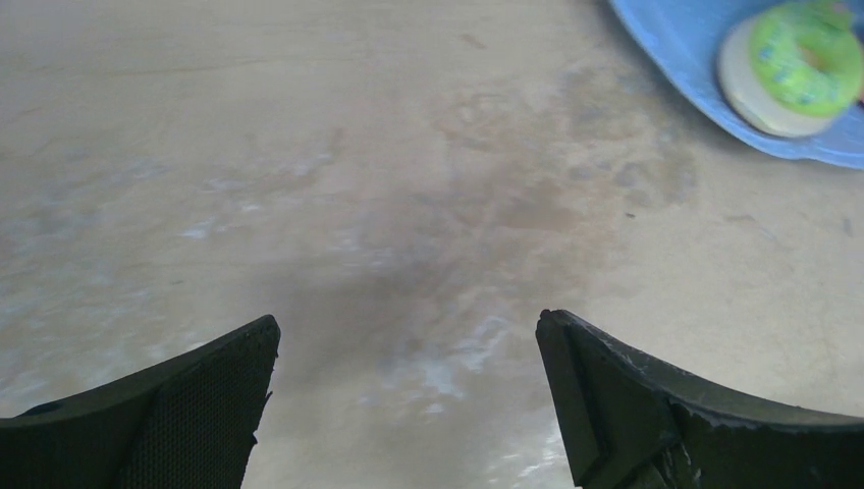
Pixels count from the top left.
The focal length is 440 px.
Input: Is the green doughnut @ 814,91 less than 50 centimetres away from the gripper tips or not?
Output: Yes
